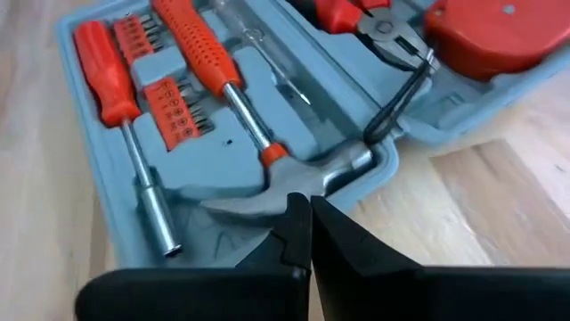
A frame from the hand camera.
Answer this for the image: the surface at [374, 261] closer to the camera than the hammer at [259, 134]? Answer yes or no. yes
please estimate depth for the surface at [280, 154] 134 millimeters
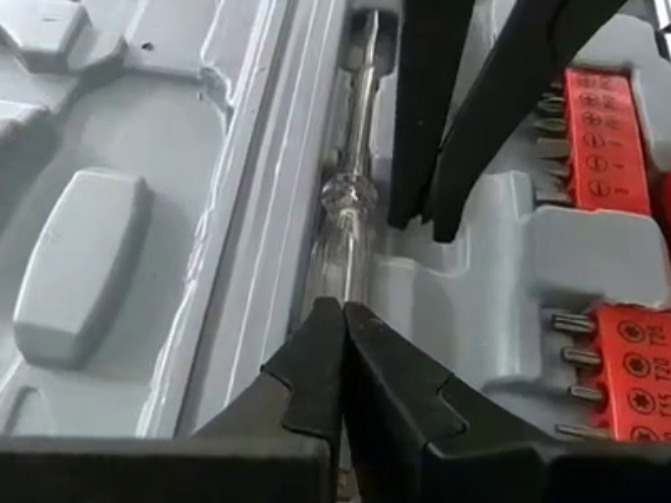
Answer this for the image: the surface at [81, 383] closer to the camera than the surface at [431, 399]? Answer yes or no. no
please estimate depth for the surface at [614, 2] 86 millimeters
